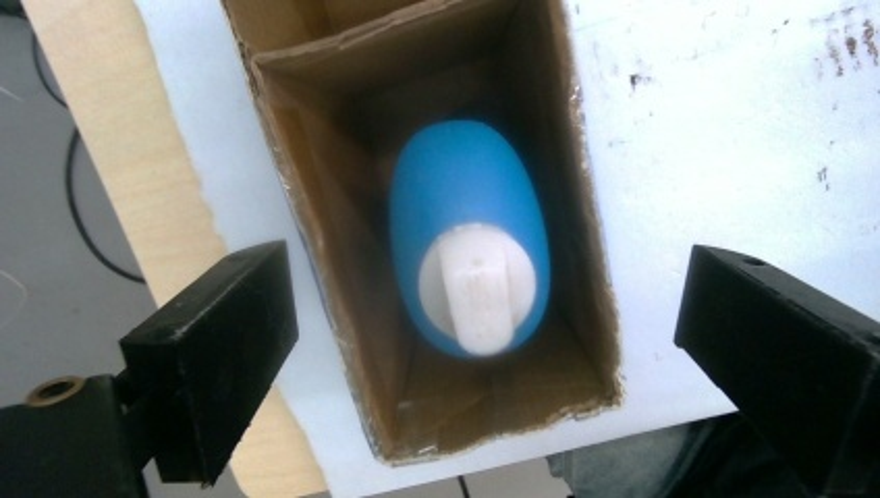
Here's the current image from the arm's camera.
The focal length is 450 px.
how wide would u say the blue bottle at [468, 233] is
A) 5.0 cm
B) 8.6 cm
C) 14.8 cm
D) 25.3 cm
A

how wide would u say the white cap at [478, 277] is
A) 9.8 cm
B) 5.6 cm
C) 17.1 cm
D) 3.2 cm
D

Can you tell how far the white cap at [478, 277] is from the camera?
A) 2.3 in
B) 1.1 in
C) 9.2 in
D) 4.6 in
D

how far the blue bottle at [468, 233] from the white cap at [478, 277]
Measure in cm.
1.5 cm

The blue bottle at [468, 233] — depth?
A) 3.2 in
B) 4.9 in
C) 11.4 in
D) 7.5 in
B

